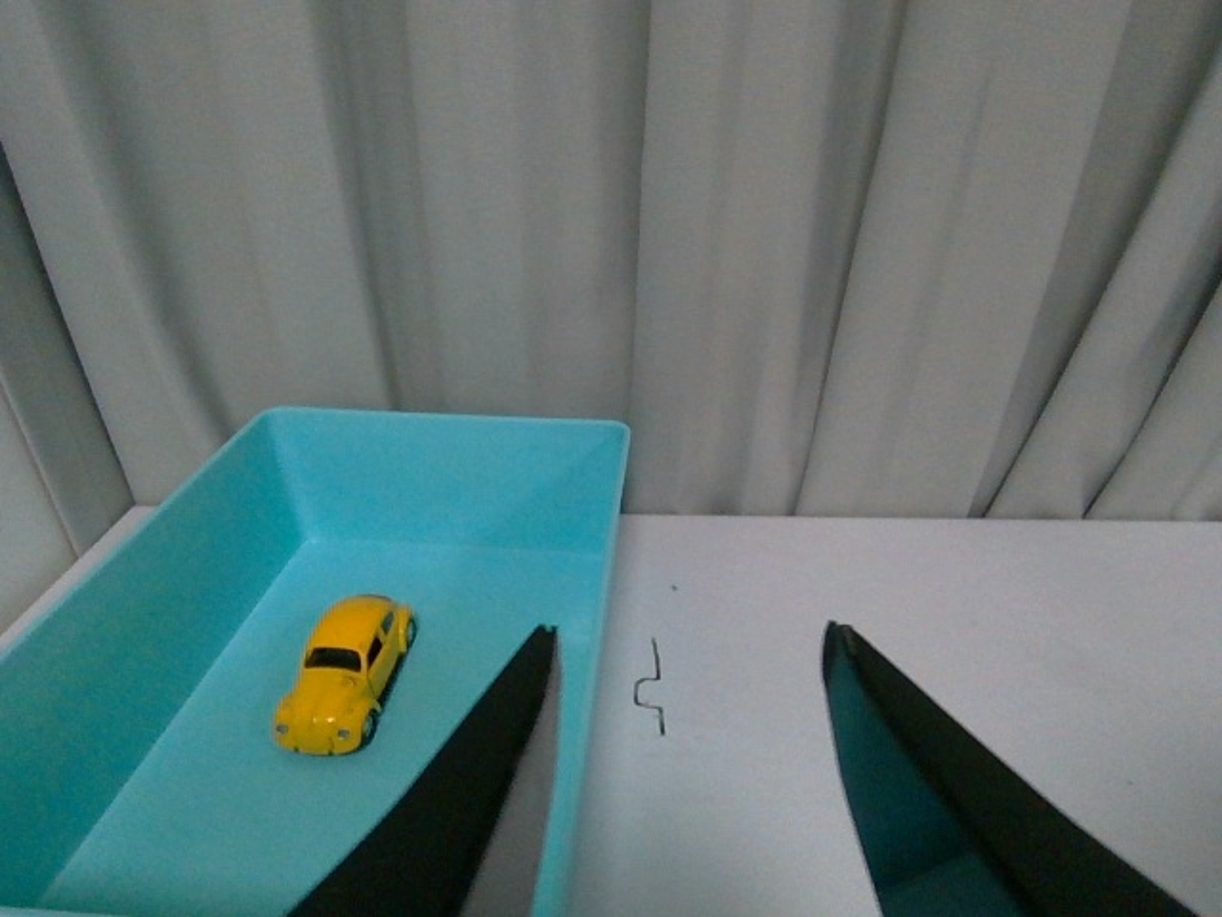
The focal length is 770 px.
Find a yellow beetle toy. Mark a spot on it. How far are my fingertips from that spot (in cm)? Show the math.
Where the fingertips would meet: at (677, 630), depth ≈ 10.2 cm
Yellow beetle toy: at (346, 673), depth ≈ 38.4 cm
Ahead = object depth - fingertip depth = 38.4 - 10.2 = 28.2 cm
Right of the fingertips ≈ -14.2 cm
Down from the fingertips ≈ 8.2 cm
Total distance = sqrt(ahead^2 + right^2 + down^2) = sqrt(28.2^2 + (-14.2)^2 + 8.2^2) = 32.6 cm
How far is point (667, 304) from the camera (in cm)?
46.4
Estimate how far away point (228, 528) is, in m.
0.448
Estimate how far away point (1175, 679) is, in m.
0.445
